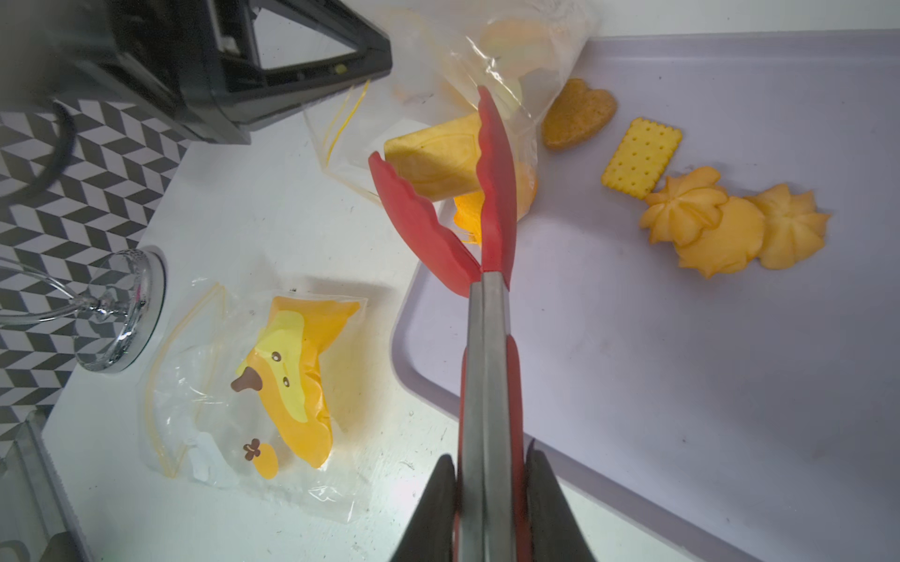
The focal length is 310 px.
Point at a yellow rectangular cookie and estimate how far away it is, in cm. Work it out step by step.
Pixel: (642, 157)
Edges: (622, 192), (660, 124)
Span in pixels = √((660 - 622)² + (192 - 124)²) = 78 px
Actual span ≈ 4.8 cm
Distance = focal length × actual span / span in pixels = 310 × 4.8 / 78 = 19.1 cm
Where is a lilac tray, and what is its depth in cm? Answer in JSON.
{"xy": [710, 399], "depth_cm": 16.7}
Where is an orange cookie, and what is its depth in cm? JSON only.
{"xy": [582, 110], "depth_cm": 22.2}
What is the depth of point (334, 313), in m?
0.228
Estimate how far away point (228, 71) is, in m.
0.127
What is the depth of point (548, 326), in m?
0.206
